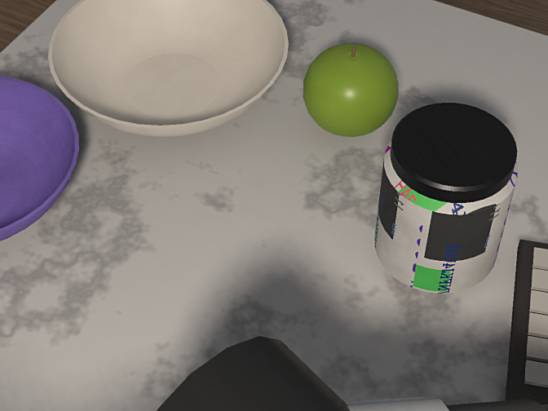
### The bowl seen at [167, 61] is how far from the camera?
about 890 mm

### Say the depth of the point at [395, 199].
about 686 mm

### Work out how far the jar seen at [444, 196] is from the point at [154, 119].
about 280 mm

